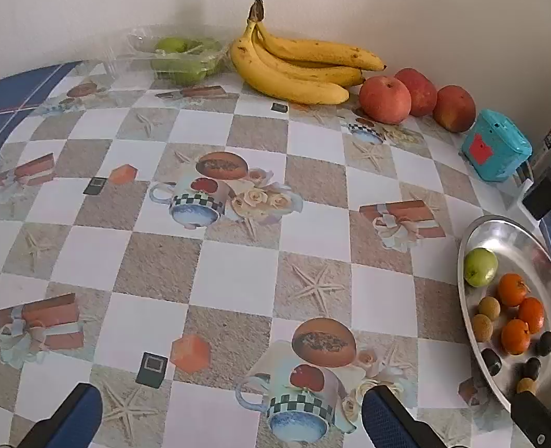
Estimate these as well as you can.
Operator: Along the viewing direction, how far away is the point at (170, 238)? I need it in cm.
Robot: 27.4cm
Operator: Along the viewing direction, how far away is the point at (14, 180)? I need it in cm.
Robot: 29.3cm
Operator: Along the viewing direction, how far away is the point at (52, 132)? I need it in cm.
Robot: 34.0cm
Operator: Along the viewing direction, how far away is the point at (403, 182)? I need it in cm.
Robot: 36.1cm
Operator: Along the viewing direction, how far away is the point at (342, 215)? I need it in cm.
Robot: 31.6cm
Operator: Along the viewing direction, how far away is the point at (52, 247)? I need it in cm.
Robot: 25.0cm
